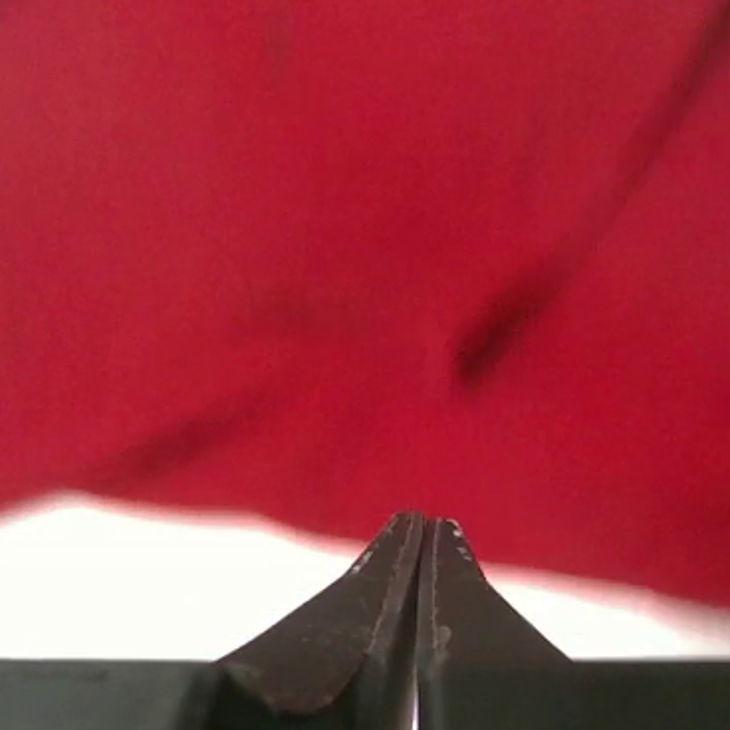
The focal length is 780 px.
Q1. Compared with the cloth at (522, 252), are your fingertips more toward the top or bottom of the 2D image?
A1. Bottom.

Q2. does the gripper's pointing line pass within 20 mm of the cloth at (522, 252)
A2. No.

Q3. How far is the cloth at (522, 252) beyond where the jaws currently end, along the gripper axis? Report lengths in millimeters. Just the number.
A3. 141

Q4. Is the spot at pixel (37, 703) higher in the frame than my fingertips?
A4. No.

